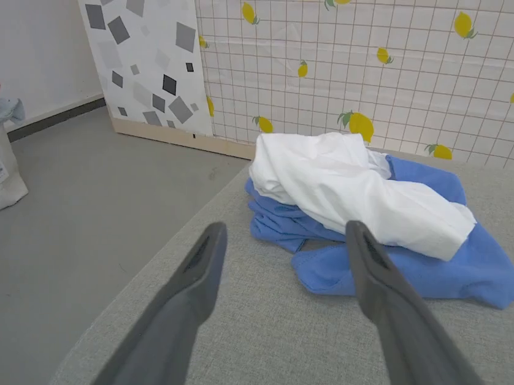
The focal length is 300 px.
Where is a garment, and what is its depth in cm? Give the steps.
Location: (316, 172)
Opposite edges: (258, 138), (462, 242)
Span in pixels = √((462 − 258)² + (242 − 138)²) = 229 px
Actual span ≈ 19.1 cm
Depth = focal length × actual span ÷ span in pixels = 300 × 19.1 ÷ 229 = 25.0 cm
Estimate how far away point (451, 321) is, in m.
0.225
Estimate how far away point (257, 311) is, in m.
0.243
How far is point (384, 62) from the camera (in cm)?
84.0
